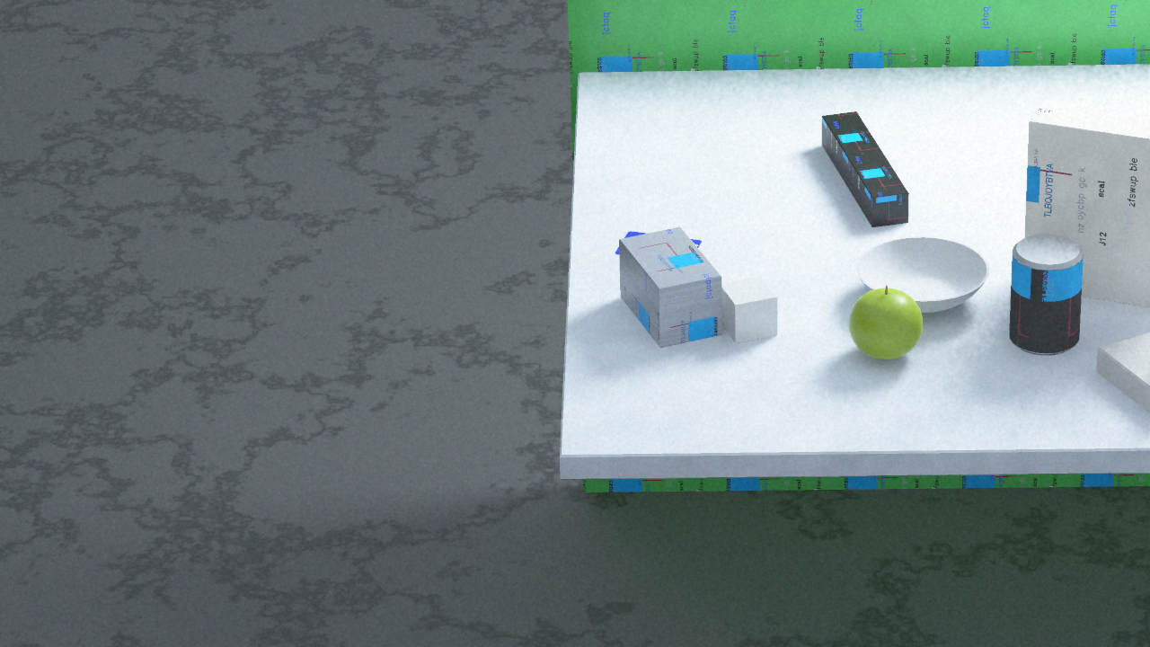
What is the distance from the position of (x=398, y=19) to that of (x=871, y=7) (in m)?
1.730

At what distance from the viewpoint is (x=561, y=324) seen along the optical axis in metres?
5.211

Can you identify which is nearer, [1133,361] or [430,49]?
[1133,361]

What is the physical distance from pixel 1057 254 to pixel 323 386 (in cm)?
147.6

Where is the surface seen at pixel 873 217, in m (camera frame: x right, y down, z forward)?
(0.334, -0.118, 4.167)

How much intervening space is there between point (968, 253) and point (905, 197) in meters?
0.139

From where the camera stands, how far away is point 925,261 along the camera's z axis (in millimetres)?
4075

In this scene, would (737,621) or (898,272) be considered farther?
(737,621)

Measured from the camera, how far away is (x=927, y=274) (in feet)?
13.346

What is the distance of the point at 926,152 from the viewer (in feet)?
14.192

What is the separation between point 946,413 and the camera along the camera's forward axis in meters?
3.828

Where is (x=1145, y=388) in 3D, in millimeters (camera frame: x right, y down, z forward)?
(583, 67, 3810)

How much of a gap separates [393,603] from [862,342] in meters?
0.960

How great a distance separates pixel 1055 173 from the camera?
3.965m

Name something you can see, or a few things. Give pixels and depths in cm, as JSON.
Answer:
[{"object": "box", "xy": [864, 169], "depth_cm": 421.1}, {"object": "bowl", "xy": [925, 270], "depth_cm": 407.0}]

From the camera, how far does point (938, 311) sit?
3.990 meters

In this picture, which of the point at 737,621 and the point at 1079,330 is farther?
the point at 737,621

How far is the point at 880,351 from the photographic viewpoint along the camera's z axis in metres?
3.894
